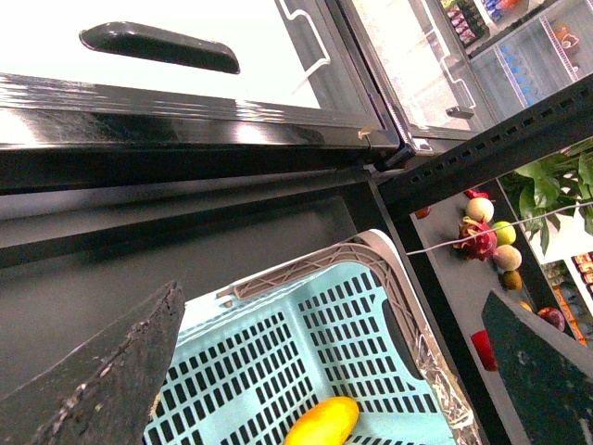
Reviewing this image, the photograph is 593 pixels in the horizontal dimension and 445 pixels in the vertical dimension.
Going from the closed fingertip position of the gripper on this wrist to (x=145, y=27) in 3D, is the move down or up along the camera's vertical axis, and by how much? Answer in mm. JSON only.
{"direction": "up", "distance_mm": 216}

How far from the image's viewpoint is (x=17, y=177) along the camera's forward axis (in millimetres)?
294

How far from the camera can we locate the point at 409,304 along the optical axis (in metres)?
0.237

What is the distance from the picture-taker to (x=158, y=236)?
48.2cm

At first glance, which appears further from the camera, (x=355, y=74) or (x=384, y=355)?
(x=355, y=74)

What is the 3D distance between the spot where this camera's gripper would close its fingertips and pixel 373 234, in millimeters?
172

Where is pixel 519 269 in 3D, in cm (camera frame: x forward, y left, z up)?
(133.4, -81.1, -15.1)

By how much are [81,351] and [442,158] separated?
2.223ft

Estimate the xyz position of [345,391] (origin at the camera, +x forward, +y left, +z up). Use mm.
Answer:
(532, -71, -236)

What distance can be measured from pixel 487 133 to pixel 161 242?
1.728ft

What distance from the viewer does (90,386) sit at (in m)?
0.063

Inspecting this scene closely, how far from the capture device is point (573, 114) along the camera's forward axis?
0.509 metres

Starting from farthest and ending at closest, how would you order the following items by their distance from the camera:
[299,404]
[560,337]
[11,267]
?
[299,404], [11,267], [560,337]

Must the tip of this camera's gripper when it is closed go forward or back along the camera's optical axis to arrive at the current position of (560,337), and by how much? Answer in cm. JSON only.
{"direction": "back", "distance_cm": 2.3}

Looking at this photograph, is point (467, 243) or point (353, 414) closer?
point (353, 414)

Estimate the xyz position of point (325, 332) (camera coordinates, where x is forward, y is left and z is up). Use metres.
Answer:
(0.538, -0.043, -0.152)

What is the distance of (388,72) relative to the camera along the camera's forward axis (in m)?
0.796

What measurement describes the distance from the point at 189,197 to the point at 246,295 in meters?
0.231

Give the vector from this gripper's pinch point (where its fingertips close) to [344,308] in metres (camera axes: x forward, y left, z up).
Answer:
(0.406, -0.055, -0.092)

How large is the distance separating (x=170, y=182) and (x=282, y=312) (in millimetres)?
255

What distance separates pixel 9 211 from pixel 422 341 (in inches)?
14.14

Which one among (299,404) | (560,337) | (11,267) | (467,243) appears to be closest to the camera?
(560,337)

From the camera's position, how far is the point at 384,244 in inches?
9.87

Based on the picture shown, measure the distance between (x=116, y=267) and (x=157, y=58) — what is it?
23.8 cm

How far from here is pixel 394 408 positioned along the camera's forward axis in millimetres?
474

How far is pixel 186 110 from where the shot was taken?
1.231ft

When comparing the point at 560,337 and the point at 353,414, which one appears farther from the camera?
the point at 353,414
